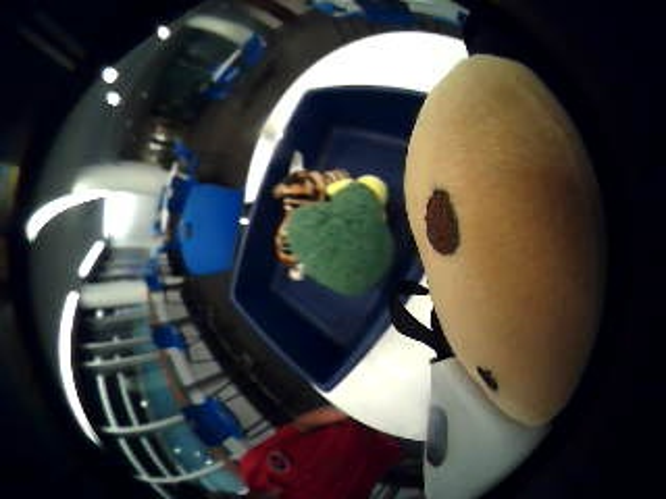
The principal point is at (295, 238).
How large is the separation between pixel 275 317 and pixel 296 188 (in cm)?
22.8

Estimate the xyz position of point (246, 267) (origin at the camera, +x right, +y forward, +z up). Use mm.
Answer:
(-96, 305, -55)

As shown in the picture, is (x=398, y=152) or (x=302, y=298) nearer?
(x=398, y=152)

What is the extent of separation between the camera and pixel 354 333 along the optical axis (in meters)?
0.236

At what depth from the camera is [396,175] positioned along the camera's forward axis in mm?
216

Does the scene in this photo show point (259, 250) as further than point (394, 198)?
Yes

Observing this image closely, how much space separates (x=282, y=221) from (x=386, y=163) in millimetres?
213

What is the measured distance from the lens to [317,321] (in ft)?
0.923

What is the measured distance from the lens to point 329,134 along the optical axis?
28.7 cm

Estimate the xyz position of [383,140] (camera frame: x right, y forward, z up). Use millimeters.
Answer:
(150, 227, 169)

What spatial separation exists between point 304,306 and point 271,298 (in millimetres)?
73

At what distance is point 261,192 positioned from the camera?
265mm

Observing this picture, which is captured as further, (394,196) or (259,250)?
(259,250)

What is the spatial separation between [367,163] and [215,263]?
745 millimetres

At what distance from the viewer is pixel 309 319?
0.955 ft

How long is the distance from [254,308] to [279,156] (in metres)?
0.278

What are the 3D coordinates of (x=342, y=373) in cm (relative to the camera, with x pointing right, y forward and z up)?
(5.6, 15.4, -16.3)

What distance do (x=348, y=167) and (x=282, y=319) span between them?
11.95 inches

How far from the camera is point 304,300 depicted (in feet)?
0.995

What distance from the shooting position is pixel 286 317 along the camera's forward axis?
287 millimetres

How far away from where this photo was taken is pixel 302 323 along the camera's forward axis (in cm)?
28.2
